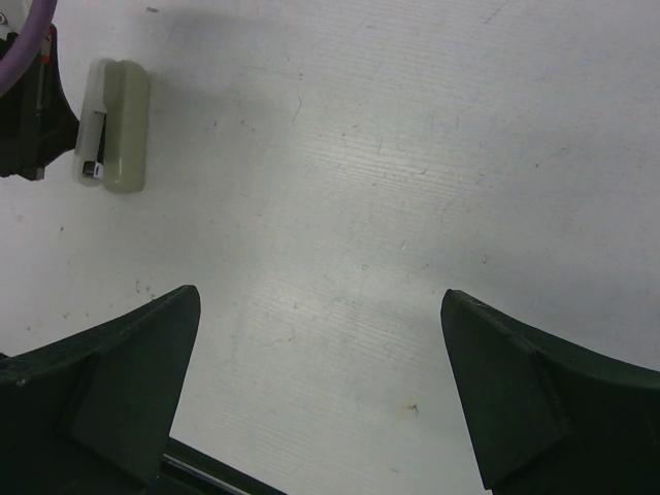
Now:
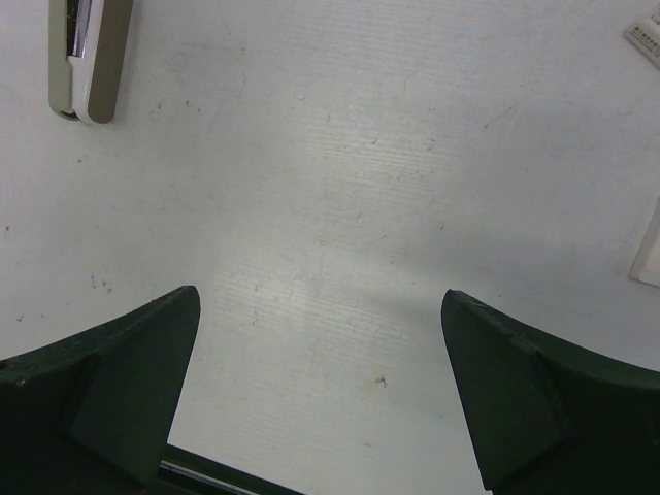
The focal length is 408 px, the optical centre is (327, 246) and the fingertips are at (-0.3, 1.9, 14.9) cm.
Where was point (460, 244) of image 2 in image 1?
[503, 280]
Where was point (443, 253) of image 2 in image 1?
[485, 287]
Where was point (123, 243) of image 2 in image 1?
[169, 252]
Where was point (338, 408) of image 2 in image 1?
[368, 431]
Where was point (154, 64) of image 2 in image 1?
[214, 83]
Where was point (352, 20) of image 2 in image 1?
[410, 53]
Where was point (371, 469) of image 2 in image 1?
out of view
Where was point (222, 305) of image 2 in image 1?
[260, 320]
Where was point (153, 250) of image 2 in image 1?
[198, 260]
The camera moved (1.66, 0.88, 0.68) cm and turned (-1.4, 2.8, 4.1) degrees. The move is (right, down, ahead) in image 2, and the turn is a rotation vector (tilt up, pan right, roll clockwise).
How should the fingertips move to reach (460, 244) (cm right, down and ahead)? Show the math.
In image 1: (503, 280)
Lens distortion: small
Corrected for the turn = (503, 280) rotated by (1.4, -2.8, -4.1) degrees = (481, 258)
Parallax in x = 481 - 460 = 21 px
Pixels from centre = 481 - 327 = 154 px
Depth = (focal length × move right - pixels from centre × move ahead) / parallax = (408 × 1.66 - 154 × 0.68) / 21 = (677.28 - 104.72) / 21 = 572.56 / 21 = 27.3 cm
Right of the camera = (x - centre x) × depth / focal length = (460 - 327) × 27.3 / 408 = 8.9 cm
Down from the camera = (y - centre y) × depth / focal length = (244 - 246) × 27.3 / 408 = -0.1 cm
From the fingertips = (right, down, depth) - fingertips = (8.9, -0.1, 27.3) - (-0.3, 1.9, 14.9) = (9.2, -2.0, 12.4) cm
Would the fingertips close on that exact spot? no
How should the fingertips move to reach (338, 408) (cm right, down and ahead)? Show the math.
In image 1: (368, 431)
Lens distortion: small
Corrected for the turn = (368, 431) rotated by (1.4, -2.8, -4.1) degrees = (360, 416)
Parallax in x = 360 - 338 = 22 px
Pixels from centre = 360 - 327 = 33 px
Depth = (focal length × move right - pixels from centre × move ahead) / parallax = (408 × 1.66 - 33 × 0.68) / 22 = (677.28 - 22.44) / 22 = 654.84 / 22 = 29.8 cm
Right of the camera ≈ 0.8 cm
Down from the camera ≈ 12.0 cm
From the fingertips = (right, down, depth) - fingertips = (0.8, 12.0, 29.8) - (-0.3, 1.9, 14.9) = (1.1, 10.1, 14.9) cm
Would the fingertips close on that exact spot? no
